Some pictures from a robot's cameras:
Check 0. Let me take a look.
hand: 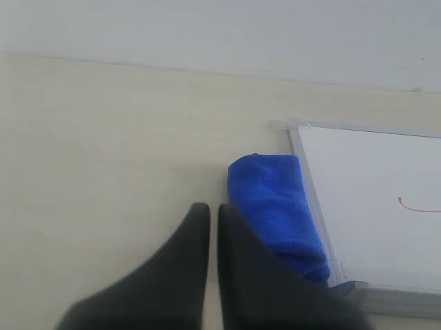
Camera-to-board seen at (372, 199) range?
around 16.1 inches
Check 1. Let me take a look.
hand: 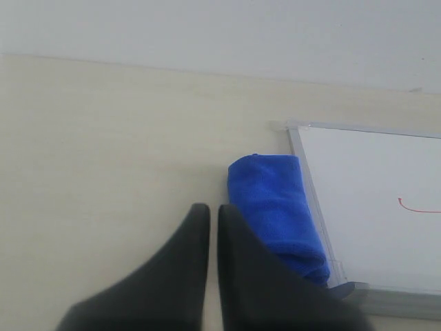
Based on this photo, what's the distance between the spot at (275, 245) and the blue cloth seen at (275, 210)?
around 1.9 inches
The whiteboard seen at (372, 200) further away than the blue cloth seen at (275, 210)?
yep
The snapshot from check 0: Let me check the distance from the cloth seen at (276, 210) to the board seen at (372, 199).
around 5.8 inches
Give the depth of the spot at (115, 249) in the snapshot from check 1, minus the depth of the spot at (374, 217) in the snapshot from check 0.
-2.5 inches
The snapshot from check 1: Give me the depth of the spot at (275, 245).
around 11.4 inches
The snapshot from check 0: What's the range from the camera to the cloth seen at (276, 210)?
around 13.1 inches
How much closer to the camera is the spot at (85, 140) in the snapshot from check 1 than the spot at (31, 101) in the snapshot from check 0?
2.7 inches
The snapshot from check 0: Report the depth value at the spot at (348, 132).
around 21.1 inches
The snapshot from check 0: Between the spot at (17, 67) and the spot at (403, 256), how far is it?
around 26.0 inches
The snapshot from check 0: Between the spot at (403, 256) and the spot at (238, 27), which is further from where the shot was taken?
the spot at (238, 27)
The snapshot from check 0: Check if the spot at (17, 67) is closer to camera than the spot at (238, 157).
nope
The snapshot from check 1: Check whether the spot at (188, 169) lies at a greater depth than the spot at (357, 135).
nope
